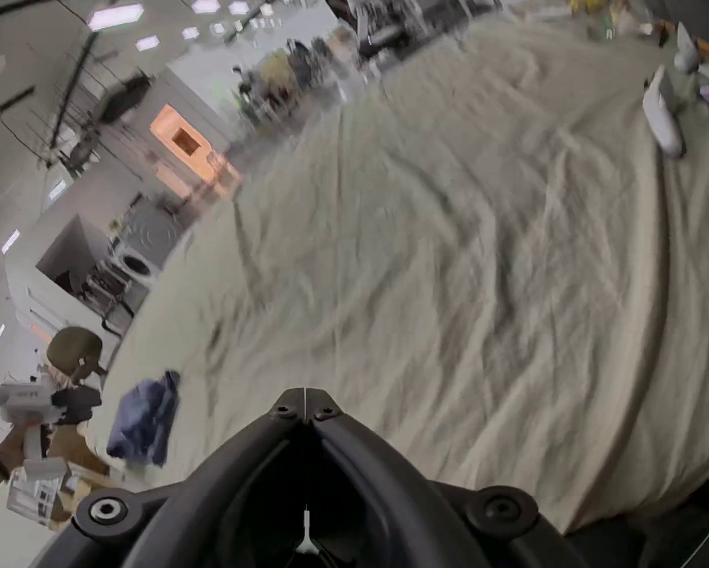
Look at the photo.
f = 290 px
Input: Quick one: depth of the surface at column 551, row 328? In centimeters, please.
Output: about 18.8 cm
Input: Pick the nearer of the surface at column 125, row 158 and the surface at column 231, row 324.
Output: the surface at column 231, row 324
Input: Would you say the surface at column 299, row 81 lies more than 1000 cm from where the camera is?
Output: no
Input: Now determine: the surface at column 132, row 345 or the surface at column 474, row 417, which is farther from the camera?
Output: the surface at column 132, row 345
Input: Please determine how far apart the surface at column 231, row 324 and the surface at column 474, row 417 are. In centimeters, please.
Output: about 40.3 cm
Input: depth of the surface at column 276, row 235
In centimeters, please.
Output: about 54.9 cm
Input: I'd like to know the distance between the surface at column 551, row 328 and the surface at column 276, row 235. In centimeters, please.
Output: about 49.1 cm
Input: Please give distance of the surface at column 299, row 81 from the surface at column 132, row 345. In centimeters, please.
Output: about 662.1 cm
